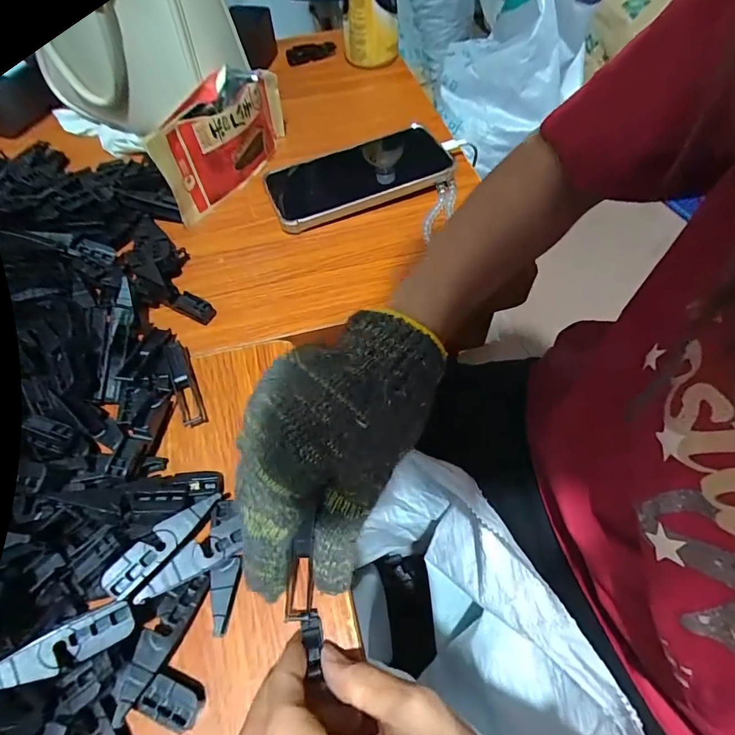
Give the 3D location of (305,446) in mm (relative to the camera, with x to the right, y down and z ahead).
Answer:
(-26, 34, 189)

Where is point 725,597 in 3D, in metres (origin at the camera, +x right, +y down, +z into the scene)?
(0.166, 0.107, 0.205)

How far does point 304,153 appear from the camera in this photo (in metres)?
0.461

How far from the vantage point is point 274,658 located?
22.3cm

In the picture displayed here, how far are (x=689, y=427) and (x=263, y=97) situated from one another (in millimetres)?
439

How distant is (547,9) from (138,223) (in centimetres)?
78.9

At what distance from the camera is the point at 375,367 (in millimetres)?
214

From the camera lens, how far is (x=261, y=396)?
217 mm

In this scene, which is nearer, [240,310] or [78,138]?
[240,310]

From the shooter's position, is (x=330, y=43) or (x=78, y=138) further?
(x=330, y=43)

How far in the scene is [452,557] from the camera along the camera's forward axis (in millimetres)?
335

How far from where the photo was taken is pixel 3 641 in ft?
0.714

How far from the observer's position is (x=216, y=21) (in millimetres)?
386

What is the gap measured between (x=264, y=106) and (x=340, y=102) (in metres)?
0.124

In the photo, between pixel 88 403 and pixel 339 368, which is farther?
pixel 88 403

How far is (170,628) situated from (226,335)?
0.631 ft

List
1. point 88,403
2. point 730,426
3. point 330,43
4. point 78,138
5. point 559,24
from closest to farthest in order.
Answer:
point 730,426 < point 88,403 < point 78,138 < point 330,43 < point 559,24

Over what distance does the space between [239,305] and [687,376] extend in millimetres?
294

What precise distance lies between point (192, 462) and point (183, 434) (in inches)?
0.91

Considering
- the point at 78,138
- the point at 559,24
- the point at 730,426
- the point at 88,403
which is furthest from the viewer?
the point at 559,24

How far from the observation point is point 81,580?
22.4cm

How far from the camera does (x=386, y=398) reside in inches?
8.03

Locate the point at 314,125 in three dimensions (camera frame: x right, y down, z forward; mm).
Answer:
(-59, -269, 492)
